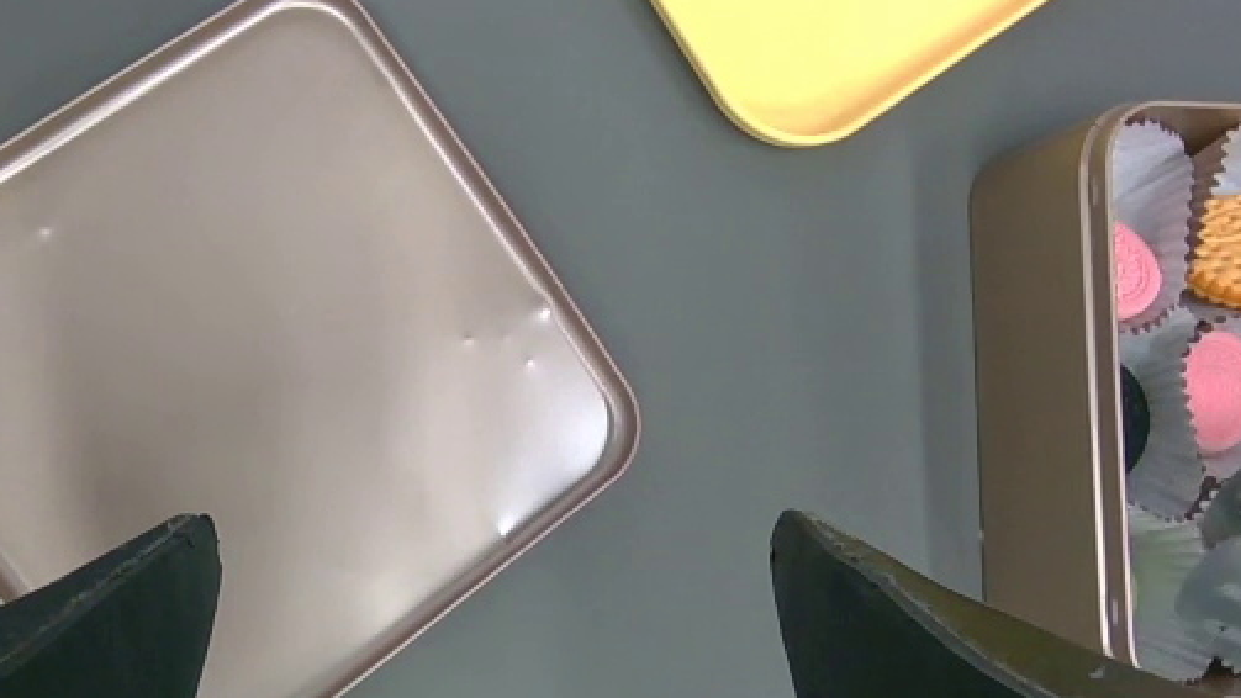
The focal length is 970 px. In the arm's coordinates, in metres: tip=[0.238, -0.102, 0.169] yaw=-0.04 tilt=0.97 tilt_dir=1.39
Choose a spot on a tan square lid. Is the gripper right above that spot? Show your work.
Tan square lid: at (215, 363)
Going straight down, the gripper lands at: (403, 515)
Gap right in the image ≈ -0.058 m
Gap up in the image ≈ 0.047 m
Image right, in the arm's axes = (cos(yaw), sin(yaw)) = (cos(-0.04), sin(-0.04)) = (0.999, -0.040)
Image up, in the arm's axes = (-sin(yaw), cos(yaw)) = (0.040, 0.999)
Move = gap right * image right + gap up * image up = -0.058 * (0.999, -0.040) + 0.047 * (0.040, 0.999) = (-0.056, 0.049) m
Goal = tip + move = (0.238, -0.102) + (-0.056, 0.049) = (0.182, -0.053) m
Length of the move = sqrt((-0.056)^2 + 0.049^2) = 0.074 m
Lined up (within 0.02 m)? 0.074 >= 0.02, so no
